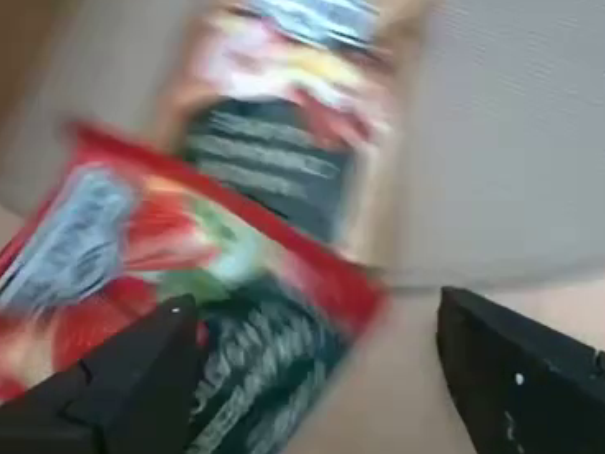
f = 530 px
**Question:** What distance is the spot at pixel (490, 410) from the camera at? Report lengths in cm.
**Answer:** I'd say 8.8 cm.

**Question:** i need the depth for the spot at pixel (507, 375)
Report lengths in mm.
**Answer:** Somewhere near 83 mm.

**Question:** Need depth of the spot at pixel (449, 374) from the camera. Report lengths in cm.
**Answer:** The camera is 10.4 cm from the spot at pixel (449, 374).

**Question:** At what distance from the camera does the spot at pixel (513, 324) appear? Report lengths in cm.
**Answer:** The depth is 8.7 cm.

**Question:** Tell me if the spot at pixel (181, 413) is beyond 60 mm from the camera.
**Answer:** yes

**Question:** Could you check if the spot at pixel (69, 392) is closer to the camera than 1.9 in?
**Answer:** no

